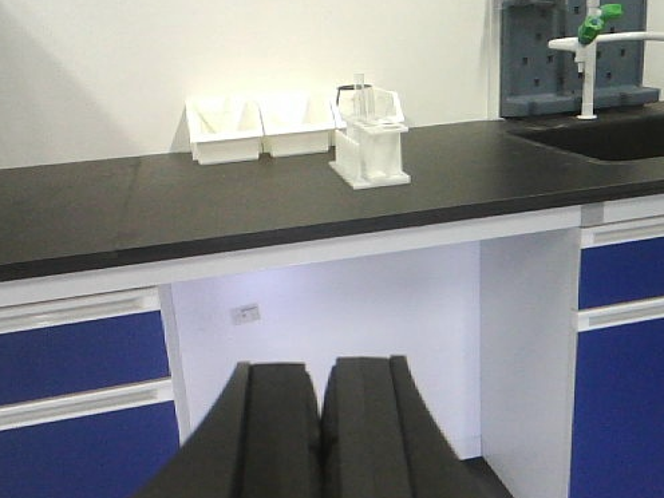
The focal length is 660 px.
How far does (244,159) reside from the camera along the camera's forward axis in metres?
1.43

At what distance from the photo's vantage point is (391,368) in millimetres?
108

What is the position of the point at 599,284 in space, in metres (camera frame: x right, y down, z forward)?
(0.439, 0.058, 1.103)

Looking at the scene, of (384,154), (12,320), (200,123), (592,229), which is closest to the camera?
(12,320)

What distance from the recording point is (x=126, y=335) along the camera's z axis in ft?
3.10

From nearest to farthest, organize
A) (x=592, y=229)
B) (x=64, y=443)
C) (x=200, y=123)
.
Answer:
(x=64, y=443), (x=592, y=229), (x=200, y=123)

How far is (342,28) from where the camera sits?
1.60 meters

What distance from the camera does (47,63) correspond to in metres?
1.48

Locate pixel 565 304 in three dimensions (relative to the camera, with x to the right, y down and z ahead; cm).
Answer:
(39.7, 9.4, 113.7)

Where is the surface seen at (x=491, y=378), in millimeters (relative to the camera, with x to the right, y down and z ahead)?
(355, 287, 1479)

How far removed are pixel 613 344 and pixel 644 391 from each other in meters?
0.12

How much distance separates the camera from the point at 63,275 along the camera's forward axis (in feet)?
2.90

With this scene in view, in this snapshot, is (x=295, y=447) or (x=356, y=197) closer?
(x=295, y=447)

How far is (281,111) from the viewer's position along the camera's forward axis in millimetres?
1624

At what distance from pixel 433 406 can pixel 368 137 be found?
0.71 m

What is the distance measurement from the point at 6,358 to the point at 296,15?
1.03 meters

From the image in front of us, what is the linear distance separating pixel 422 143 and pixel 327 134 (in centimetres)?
21.7

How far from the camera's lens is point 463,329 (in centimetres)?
150.1

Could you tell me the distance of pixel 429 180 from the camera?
1152 millimetres

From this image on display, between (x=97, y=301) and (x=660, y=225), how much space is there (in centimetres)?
88.9

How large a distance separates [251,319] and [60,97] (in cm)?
68.6

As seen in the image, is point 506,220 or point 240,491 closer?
point 240,491

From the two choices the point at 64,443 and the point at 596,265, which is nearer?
the point at 64,443
